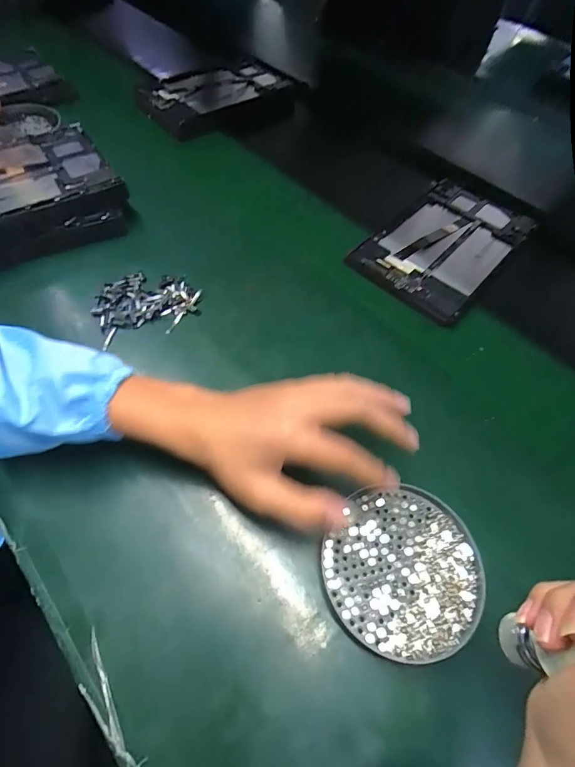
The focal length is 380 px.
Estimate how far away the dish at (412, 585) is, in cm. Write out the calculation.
Endpoints: (405, 484), (406, 665)
Physical size ≈ 13.2 cm
Size in the image = √((406 - 405)² + (665 - 484)²) = 181 px
Depth = focal length × physical size / size in the image = 380 × 13.2 / 181 = 27.7 cm
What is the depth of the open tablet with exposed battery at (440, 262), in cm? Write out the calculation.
Endpoints: (345, 262), (535, 223)
Physical size ≈ 25.2 cm
Size in the image = √((535 - 345)² + (262 - 223)²) = 194 px
Depth = focal length × physical size / size in the image = 380 × 25.2 / 194 = 49.4 cm
